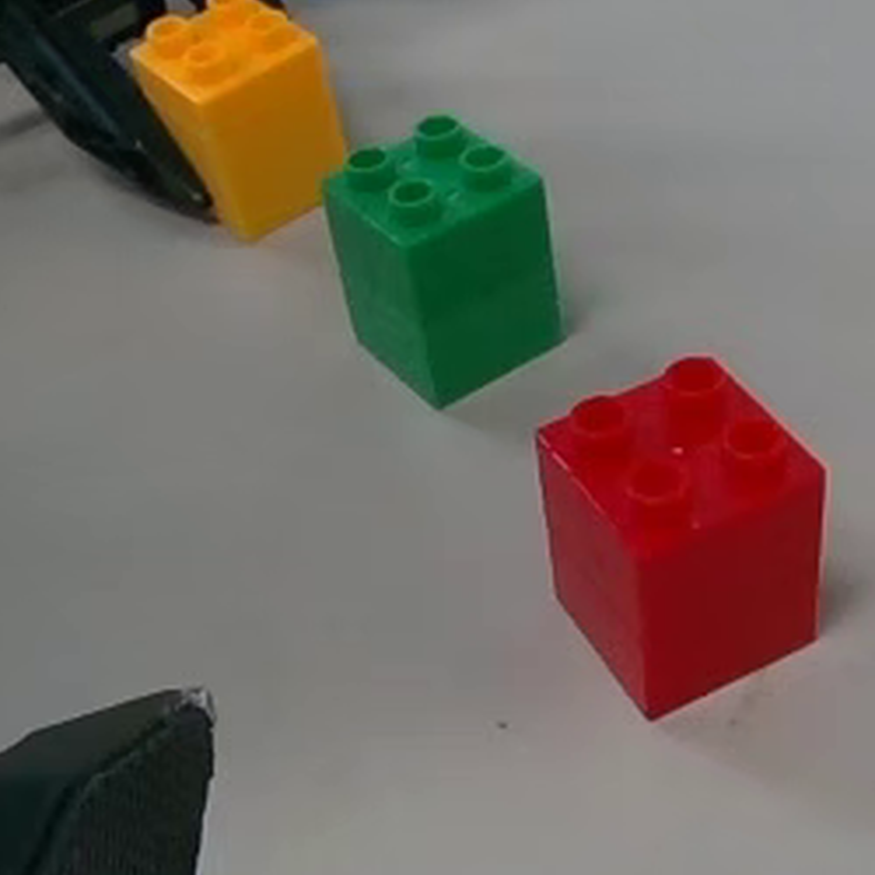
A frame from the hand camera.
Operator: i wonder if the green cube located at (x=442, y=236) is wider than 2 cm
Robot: Yes.
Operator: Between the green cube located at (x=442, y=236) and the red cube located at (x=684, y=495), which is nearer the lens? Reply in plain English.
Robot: Of the two, the red cube located at (x=684, y=495) and the green cube located at (x=442, y=236), the one nearest the camera is the red cube.
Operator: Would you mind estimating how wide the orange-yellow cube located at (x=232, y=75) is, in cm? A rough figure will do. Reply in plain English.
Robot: A gripper closing on the orange-yellow cube located at (x=232, y=75) needs an opening of about 4 cm.
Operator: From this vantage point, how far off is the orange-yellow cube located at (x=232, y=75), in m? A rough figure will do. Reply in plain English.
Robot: From where the picture was taken, the orange-yellow cube located at (x=232, y=75) is about 0.29 m away.
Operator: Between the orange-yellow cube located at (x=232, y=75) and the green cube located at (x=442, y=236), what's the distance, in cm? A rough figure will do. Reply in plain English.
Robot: The actual distance between the orange-yellow cube located at (x=232, y=75) and the green cube located at (x=442, y=236) is close to 8 cm.
